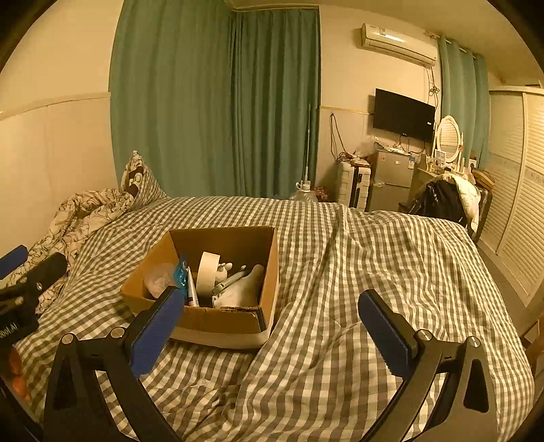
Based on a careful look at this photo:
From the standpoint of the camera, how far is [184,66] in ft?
3.364

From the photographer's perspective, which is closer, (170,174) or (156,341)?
(156,341)

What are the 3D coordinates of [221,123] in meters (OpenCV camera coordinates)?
(-0.486, -1.012, 1.813)

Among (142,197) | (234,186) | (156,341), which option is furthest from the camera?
(234,186)

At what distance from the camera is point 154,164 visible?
1030mm

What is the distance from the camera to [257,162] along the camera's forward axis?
223.7 centimetres

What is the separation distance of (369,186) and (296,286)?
171.0 cm

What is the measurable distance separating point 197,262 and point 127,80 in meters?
0.980

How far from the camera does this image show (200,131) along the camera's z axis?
1445 mm

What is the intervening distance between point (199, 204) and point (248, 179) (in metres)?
1.746

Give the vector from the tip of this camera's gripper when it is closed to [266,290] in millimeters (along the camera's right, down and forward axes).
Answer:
(-8, 37, 114)

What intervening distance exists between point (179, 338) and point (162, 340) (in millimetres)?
229

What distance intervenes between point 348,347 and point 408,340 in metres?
0.185

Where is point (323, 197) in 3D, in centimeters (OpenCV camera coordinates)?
(49.4, -29.4, 194.4)

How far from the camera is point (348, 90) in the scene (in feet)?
5.558

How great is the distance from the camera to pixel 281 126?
2007 mm

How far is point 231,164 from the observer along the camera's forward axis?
7.382 feet

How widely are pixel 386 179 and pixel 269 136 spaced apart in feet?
4.122

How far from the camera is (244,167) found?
2.281m

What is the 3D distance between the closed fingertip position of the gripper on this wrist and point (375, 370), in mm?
152

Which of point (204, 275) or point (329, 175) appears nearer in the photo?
point (204, 275)

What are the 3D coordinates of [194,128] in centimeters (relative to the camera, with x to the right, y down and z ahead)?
(-57.3, -74.4, 135.2)

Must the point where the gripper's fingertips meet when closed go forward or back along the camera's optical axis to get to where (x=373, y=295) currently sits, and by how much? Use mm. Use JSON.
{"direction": "back", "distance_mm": 35}

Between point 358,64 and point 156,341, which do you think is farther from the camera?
point 358,64

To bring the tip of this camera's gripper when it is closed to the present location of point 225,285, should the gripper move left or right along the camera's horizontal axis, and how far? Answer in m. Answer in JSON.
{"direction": "left", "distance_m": 0.069}

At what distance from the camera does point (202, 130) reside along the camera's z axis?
1.475 metres

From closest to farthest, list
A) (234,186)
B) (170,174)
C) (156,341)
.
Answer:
(156,341) < (170,174) < (234,186)
